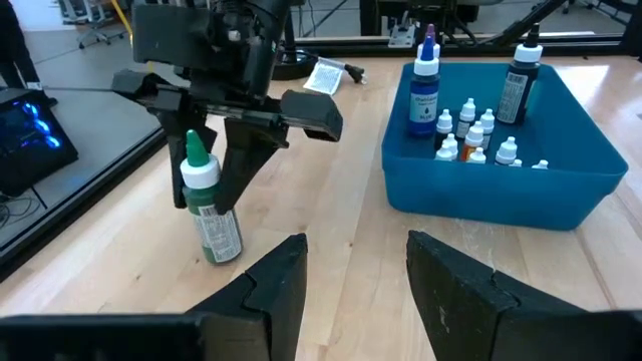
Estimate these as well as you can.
Operator: how far ahead of the gripper tips is the dark bottle at x=521, y=82 along its axis
Report lengths in cm. Use a full sentence.
Robot: The forward distance from the fingertips along the gripper's axis to the dark bottle at x=521, y=82 is 33.7 centimeters.
Operator: am i left of the bin at x=482, y=191
Robot: Yes.
Operator: How far is the blue bottle at x=426, y=92 beyond where the jaws currently end, along the gripper axis in cm? Use a full sentence.
Robot: Along the gripper's pointing direction, the blue bottle at x=426, y=92 lies ahead of the fingertips by 31.3 centimeters.
Operator: How far must the end effector travel sideways and vertically to aim directly at the blue bottle at x=426, y=92 in cm? Use a full sentence.
Robot: Depth aside, aligning with the blue bottle at x=426, y=92 needs a move of 11.4 centimeters right and 2.5 centimeters up.
Operator: In the left-right direction, how far is the dark bottle at x=521, y=82 from the fingers in cm? Use a full sentence.
Robot: Compared with the fingertips, the dark bottle at x=521, y=82 sits off to the side by 24.2 centimeters right.
